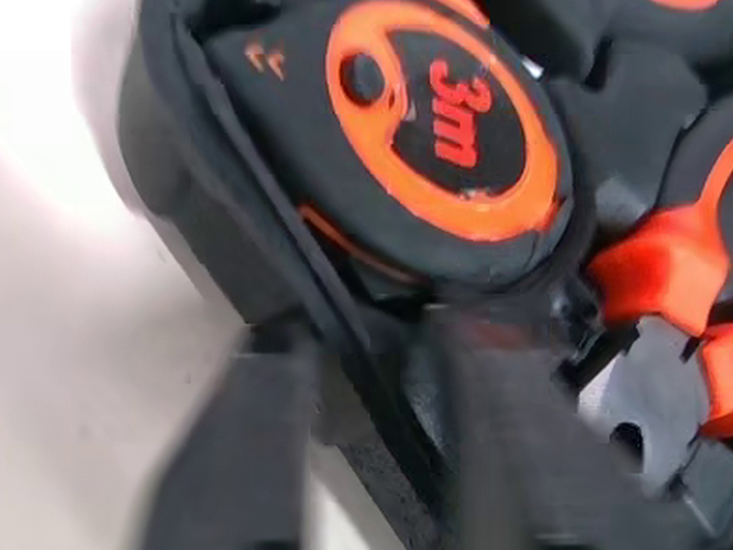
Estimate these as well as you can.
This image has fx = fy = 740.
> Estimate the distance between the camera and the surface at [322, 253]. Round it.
approx. 10 centimetres
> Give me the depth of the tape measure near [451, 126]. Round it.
approx. 12 centimetres
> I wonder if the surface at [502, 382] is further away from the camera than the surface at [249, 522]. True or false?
true
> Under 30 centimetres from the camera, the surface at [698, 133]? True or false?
true
